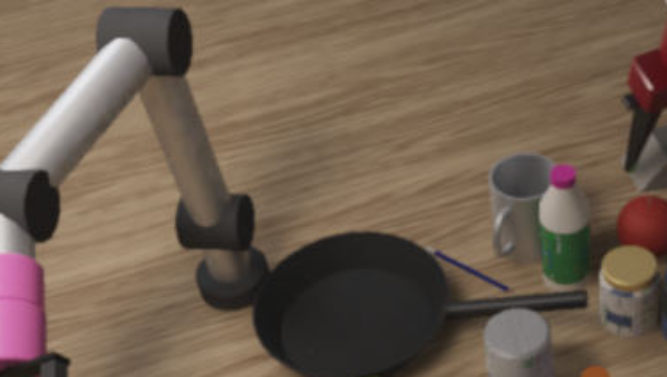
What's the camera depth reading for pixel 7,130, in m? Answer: ~1.91m.
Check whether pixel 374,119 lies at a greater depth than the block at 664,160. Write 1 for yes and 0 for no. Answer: 1
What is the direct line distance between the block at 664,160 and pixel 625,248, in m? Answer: ~0.35m.
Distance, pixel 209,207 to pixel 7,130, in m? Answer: ~0.58m.
